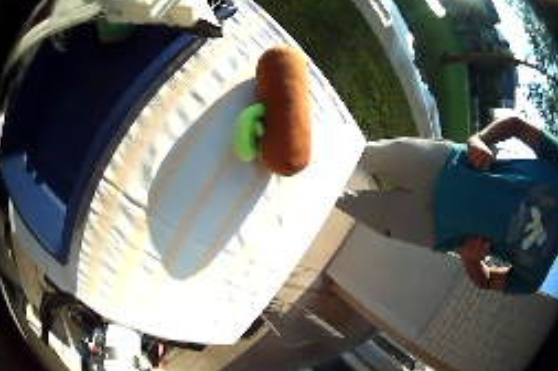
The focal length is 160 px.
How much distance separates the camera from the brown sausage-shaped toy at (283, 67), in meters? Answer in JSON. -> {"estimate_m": 0.202}
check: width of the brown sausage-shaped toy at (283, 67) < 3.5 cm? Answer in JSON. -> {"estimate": false}
